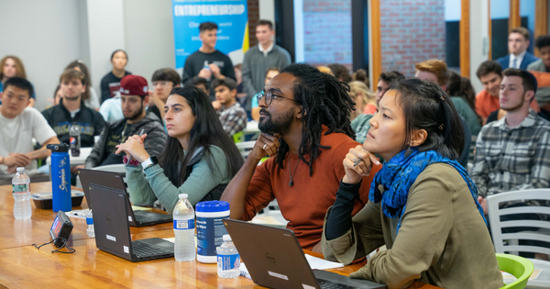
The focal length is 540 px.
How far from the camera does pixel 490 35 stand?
7293 millimetres

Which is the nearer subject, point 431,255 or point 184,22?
point 431,255

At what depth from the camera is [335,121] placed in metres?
2.14

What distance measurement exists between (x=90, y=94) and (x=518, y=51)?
5434mm

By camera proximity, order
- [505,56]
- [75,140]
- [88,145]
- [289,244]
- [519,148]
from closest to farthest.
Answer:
[289,244]
[519,148]
[75,140]
[88,145]
[505,56]

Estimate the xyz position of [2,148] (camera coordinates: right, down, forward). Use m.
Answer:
(-2.23, 0.03, 4.39)

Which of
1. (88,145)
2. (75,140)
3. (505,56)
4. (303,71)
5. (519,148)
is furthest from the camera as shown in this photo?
(505,56)

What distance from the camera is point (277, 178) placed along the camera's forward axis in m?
2.16

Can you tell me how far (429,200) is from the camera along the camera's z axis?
4.58 ft

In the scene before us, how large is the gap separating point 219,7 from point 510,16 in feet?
13.2

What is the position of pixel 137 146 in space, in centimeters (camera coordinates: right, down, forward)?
(-62, 1, 242)

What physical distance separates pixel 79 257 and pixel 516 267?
141cm

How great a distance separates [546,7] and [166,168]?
6.05 meters

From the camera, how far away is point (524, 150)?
3.22 meters

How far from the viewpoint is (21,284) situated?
58.8 inches

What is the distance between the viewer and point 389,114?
1585 mm

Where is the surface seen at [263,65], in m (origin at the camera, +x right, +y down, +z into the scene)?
(-0.15, -1.06, 7.23)

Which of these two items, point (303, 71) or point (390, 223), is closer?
point (390, 223)

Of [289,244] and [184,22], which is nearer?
[289,244]

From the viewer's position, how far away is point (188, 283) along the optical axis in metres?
1.46

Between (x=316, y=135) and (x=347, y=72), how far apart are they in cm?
467

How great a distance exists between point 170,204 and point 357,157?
1084 mm

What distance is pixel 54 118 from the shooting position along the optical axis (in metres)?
5.30
